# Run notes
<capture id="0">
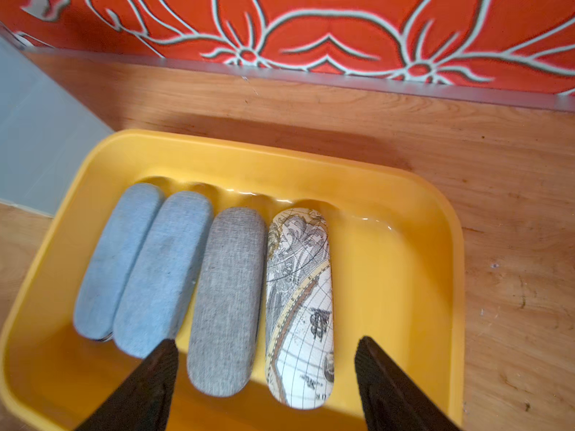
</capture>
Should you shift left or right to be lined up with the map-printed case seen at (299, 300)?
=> right
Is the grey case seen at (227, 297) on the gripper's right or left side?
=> left
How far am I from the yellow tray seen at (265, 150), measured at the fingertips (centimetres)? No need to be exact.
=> 17 centimetres
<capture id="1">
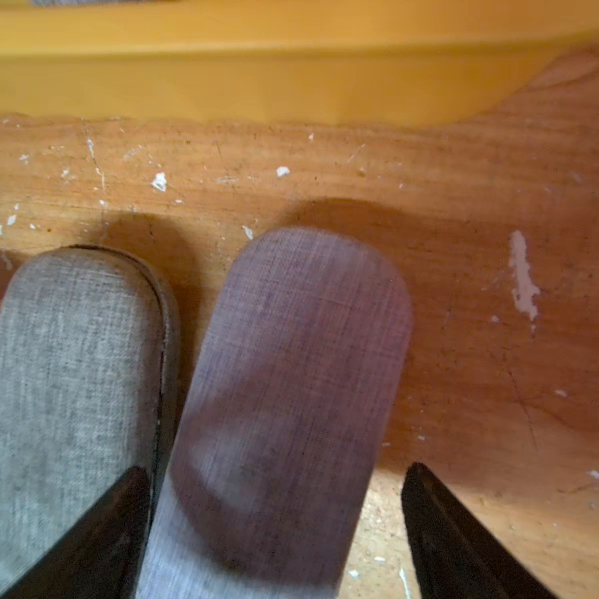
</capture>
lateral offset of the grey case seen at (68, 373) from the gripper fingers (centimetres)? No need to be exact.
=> 7 centimetres left
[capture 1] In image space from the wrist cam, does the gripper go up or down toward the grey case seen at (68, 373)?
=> up
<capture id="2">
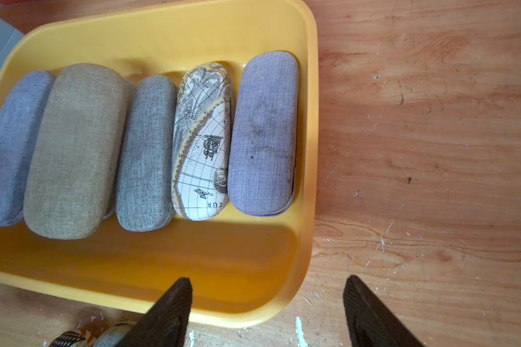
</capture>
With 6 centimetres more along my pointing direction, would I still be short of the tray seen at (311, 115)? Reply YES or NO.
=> YES
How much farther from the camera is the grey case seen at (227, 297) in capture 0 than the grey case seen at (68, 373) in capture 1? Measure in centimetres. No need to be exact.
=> 11 centimetres
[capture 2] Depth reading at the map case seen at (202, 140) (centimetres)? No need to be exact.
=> 20 centimetres
